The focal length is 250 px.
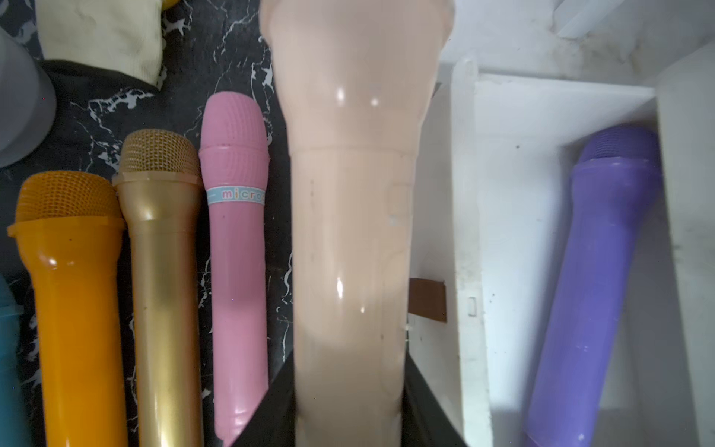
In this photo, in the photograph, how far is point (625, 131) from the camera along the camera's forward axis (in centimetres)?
17.3

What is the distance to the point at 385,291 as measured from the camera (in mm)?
65

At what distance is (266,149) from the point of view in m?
0.178

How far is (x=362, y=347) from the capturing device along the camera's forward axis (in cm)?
6.4

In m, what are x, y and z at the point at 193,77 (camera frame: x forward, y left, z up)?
(0.207, 0.130, 0.109)

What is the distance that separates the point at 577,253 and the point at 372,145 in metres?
0.191

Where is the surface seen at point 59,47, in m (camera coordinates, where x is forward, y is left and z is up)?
(0.176, 0.205, 0.113)

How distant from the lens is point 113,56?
0.595 feet

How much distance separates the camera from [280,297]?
0.622 ft

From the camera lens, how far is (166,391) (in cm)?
14.6

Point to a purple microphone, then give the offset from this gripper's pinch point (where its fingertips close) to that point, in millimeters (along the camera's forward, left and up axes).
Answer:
(595, 279), offset (68, -161, 13)

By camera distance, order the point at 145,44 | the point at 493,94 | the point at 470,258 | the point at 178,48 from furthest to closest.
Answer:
the point at 178,48 > the point at 145,44 > the point at 493,94 > the point at 470,258

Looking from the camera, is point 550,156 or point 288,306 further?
point 550,156

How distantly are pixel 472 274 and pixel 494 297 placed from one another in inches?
3.73

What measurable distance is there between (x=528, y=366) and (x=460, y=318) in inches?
5.14

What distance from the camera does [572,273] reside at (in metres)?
0.171

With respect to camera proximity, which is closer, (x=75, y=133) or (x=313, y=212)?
(x=313, y=212)

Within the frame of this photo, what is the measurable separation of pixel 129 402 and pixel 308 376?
187mm

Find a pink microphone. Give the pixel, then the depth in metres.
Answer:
[236,251], 0.161 metres

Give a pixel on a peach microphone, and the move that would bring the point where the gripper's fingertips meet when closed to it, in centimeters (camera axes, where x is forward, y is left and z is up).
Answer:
[352,216], offset (-3.3, -0.1, 5.1)
